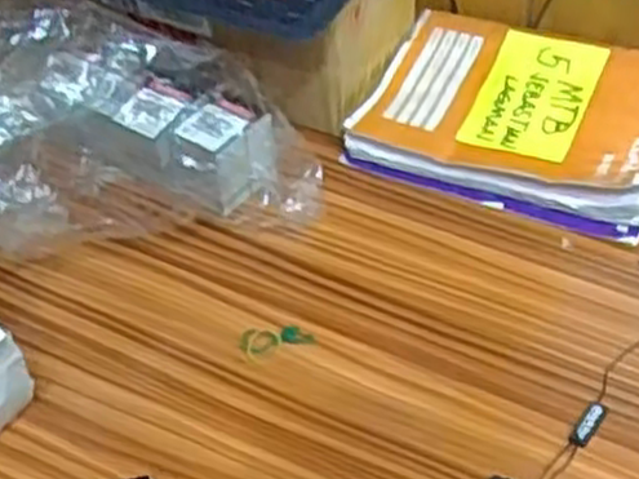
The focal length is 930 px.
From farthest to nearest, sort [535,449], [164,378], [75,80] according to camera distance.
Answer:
1. [75,80]
2. [164,378]
3. [535,449]

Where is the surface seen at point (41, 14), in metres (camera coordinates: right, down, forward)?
(-0.149, -0.119, 0.535)

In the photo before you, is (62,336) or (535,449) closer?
(535,449)

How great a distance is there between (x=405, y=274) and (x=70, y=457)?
218mm

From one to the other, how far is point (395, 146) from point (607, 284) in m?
0.168

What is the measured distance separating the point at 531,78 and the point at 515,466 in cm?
29.5

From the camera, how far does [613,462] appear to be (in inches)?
17.98

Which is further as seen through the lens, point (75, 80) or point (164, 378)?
point (75, 80)

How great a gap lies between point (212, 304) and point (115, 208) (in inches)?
3.51

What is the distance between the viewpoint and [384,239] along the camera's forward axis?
0.578 m

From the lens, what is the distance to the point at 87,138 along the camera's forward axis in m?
0.590

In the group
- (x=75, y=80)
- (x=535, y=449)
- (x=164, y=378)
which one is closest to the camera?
(x=535, y=449)

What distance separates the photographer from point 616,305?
530 millimetres

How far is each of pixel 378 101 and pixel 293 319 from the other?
0.608 ft

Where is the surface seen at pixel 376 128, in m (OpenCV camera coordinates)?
(0.039, -0.072, 0.631)

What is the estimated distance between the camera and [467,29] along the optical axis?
2.254ft

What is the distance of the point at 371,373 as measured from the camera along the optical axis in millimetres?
512

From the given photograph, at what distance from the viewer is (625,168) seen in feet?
1.902

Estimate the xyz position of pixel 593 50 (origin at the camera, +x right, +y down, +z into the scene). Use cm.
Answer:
(18.8, -12.6, 64.7)

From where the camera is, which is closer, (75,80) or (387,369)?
(387,369)

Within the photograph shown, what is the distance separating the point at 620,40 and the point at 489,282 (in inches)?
8.23

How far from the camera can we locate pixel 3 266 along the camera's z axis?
578mm

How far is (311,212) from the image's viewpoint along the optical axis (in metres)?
0.592
